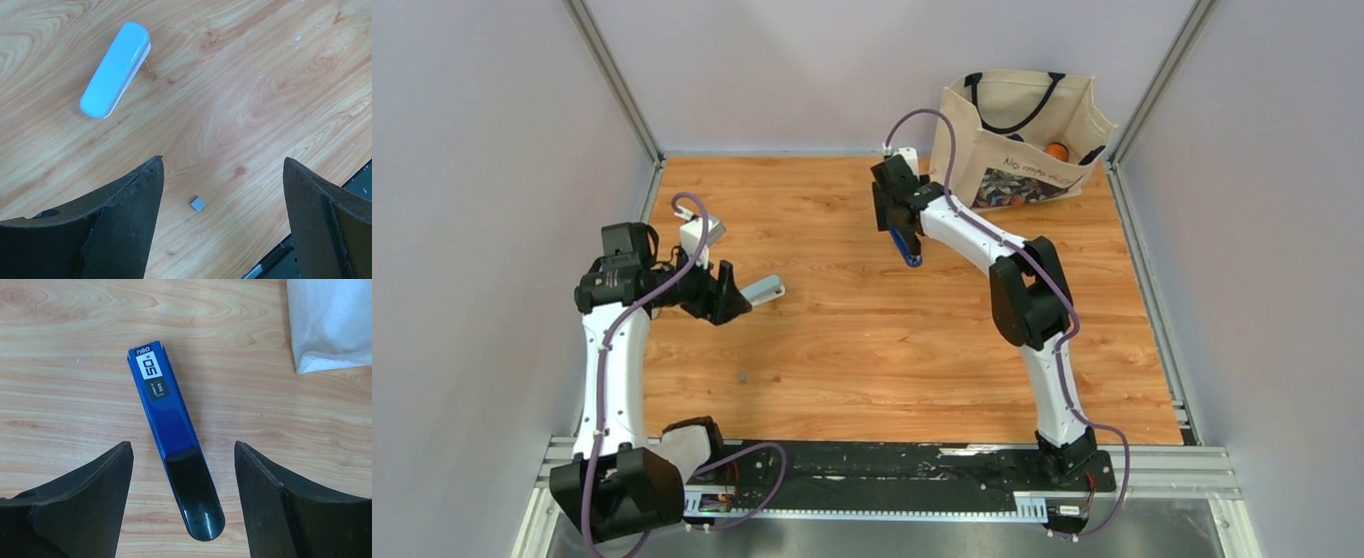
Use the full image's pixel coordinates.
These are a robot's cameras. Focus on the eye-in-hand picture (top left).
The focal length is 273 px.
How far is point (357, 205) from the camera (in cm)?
8.4
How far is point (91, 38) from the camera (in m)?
0.304
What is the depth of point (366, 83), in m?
0.408
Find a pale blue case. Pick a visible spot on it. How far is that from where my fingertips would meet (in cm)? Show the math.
Where the fingertips would meet: at (222, 162), depth ~ 14.9 cm
Pale blue case: at (115, 70), depth ~ 26.7 cm
Ahead = object depth - fingertip depth = 26.7 - 14.9 = 11.8 cm
Right of the fingertips ~ -10.7 cm
Down from the fingertips ~ -7.7 cm
Distance = sqrt(ahead**2 + right**2 + down**2) = sqrt(11.8**2 + (-10.7)**2 + (-7.7)**2) = 17.7 cm
